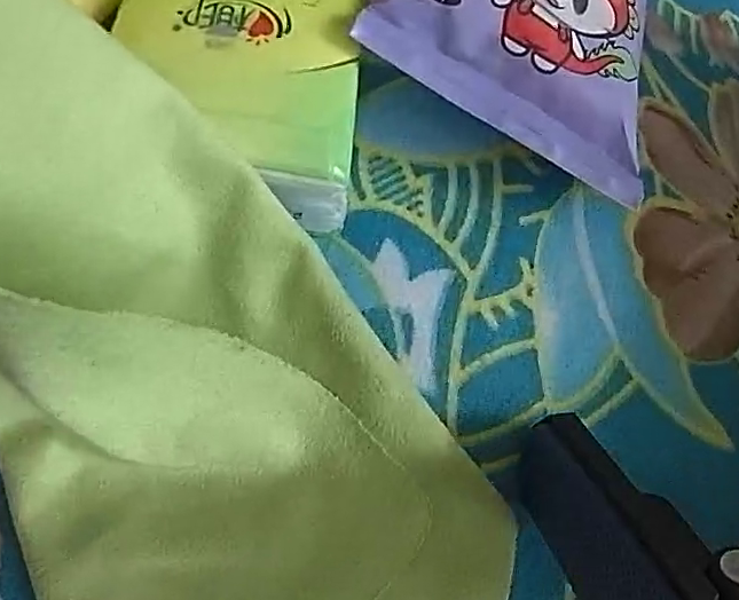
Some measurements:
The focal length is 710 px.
What's the depth of the spot at pixel (259,17) in this frame? Reply in plain English.
The spot at pixel (259,17) lies at roughly 11.7 centimetres from the camera.
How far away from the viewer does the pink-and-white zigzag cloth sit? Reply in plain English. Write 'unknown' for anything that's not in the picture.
unknown
How far do you reckon the green tissue pack seen at (250,21) is from the spot at pixel (372,405)? Reply in plain English. Write 'unknown' for anything that's not in the picture.
As the crow flies, the green tissue pack seen at (250,21) to the spot at pixel (372,405) is 6.9 centimetres.
